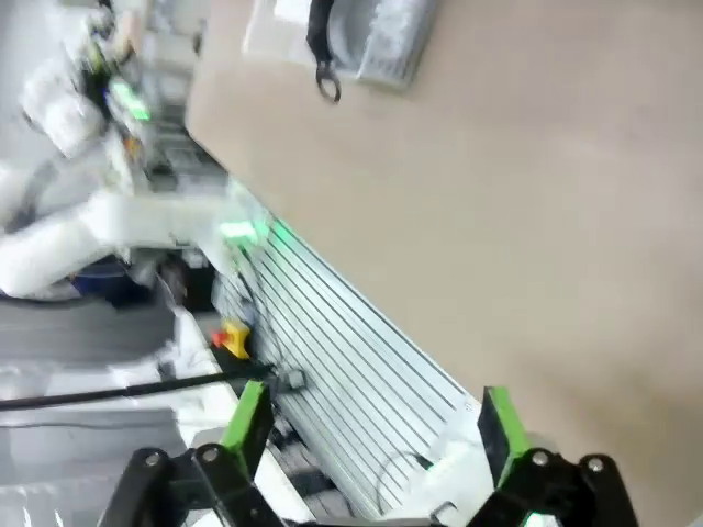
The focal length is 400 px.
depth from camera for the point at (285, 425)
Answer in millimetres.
840 mm
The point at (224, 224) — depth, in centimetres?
80.0 cm
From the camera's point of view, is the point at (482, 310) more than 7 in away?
yes
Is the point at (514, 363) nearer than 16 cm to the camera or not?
no
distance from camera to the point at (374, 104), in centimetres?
39.9 cm
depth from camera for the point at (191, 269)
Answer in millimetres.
1589 mm
